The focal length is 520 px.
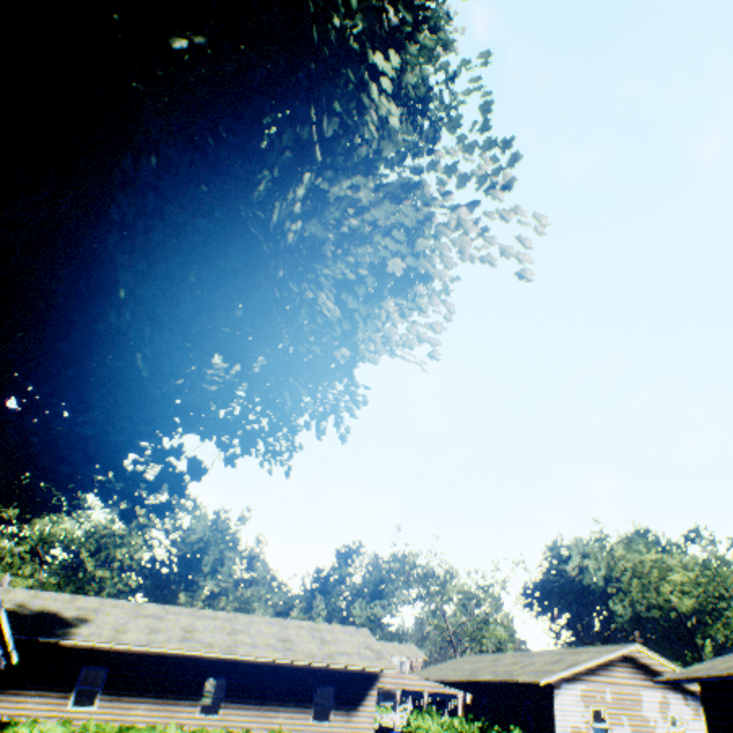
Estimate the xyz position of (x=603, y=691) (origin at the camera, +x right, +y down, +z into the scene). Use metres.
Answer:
(12.44, 17.01, 25.05)

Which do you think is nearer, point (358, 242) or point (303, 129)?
point (303, 129)

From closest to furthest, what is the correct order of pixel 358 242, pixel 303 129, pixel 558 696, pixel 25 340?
pixel 303 129, pixel 358 242, pixel 25 340, pixel 558 696

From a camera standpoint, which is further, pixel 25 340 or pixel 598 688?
pixel 598 688

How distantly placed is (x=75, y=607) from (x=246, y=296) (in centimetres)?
2565

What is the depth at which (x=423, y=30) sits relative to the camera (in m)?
8.71

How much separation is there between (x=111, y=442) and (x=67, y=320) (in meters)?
6.93

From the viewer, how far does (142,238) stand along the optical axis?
1067 centimetres

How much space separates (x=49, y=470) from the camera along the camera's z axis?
16904 millimetres

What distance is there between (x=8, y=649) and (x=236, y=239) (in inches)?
230

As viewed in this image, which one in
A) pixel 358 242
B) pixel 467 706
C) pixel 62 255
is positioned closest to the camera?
pixel 358 242

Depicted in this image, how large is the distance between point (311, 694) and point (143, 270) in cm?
2342

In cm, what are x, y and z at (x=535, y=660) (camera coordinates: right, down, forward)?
(1044, 1810, 2997)

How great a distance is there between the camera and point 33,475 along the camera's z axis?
54.3 feet

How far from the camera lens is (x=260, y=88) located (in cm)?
716

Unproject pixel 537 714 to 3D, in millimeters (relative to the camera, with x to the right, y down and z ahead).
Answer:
(8906, 18101, 25151)

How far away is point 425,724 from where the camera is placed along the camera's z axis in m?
11.9

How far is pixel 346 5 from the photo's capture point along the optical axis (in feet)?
21.9

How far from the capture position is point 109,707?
22.0m

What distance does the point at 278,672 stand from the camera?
2415 centimetres

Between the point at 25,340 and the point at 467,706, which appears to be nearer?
the point at 25,340

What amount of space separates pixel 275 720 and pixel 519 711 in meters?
13.3

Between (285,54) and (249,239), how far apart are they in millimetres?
2472
